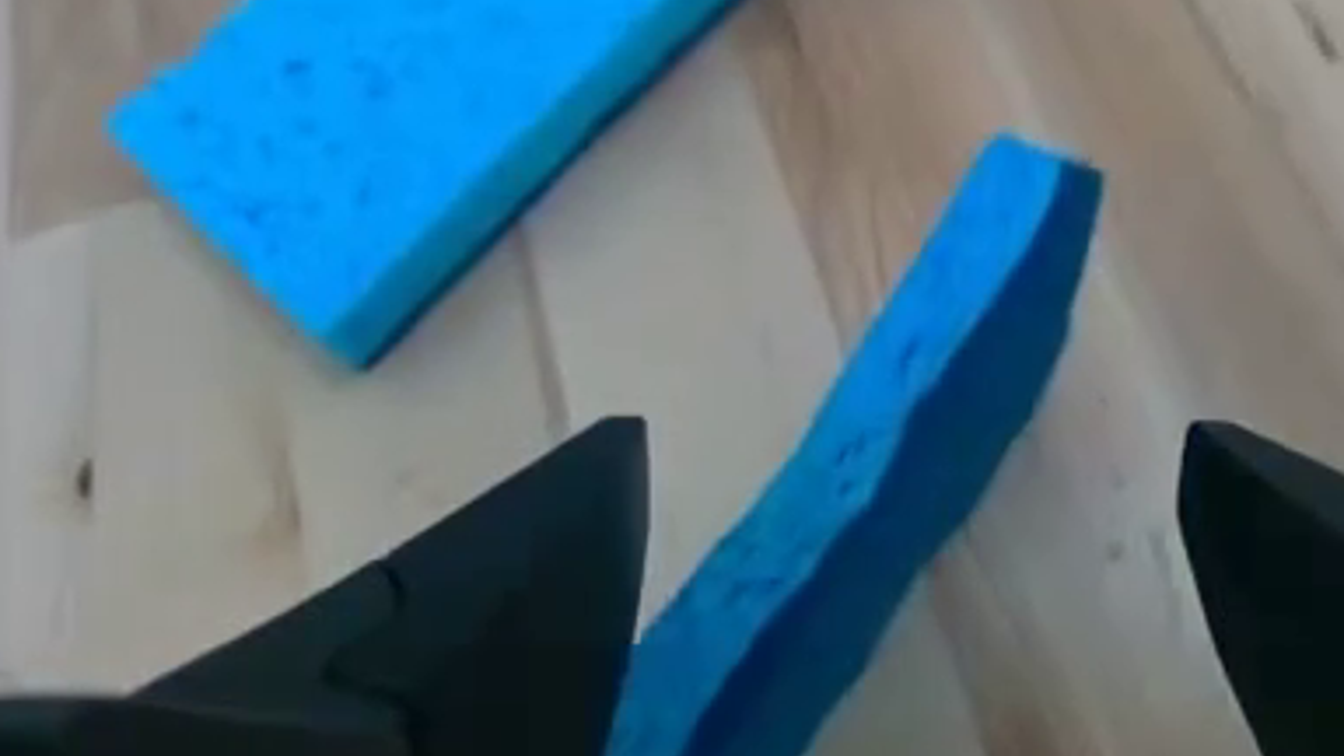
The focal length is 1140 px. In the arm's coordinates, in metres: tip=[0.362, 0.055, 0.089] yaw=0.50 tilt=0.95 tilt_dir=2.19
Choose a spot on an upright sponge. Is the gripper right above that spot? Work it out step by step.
Upright sponge: pixel (687, 722)
Going straight down, the gripper lands at: (930, 529)
Offset right in the image ~ -0.024 m
Offset up in the image ~ -0.021 m
Image right, in the arm's axes = (cos(yaw), sin(yaw)) = (cos(0.50), sin(0.50)) = (0.878, 0.479)
Image up, in the arm's axes = (-sin(yaw), cos(yaw)) = (-0.479, 0.878)
Move = offset right * image right + offset up * image up = -0.024 * (0.878, 0.479) + (-0.021) * (-0.479, 0.878) = (-0.011, -0.030) m
New position = tip + move = (0.362, 0.055) + (-0.011, -0.030) = (0.351, 0.025) m
Length of the move = sqrt((-0.011)**2 + (-0.030)**2) = 0.032 m
Lined up (within 0.02 m)? 0.032 >= 0.02, so no
